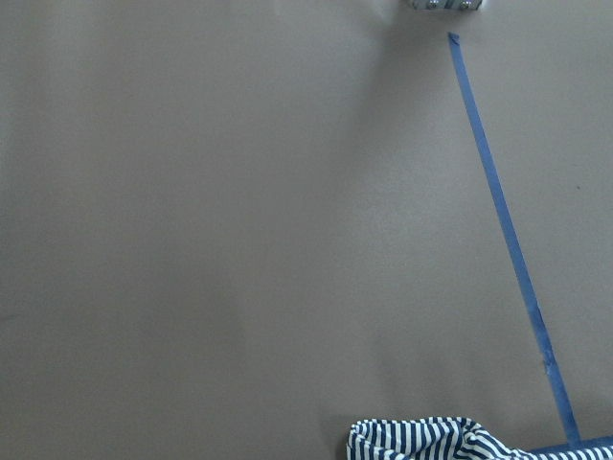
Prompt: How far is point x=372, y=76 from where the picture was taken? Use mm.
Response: About 382 mm

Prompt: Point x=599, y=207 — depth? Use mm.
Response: About 360 mm

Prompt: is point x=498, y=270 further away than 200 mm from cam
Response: Yes

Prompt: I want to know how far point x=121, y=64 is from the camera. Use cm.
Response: About 35.5 cm

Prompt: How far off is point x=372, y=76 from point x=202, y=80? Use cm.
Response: About 14.2 cm

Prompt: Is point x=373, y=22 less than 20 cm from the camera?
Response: No

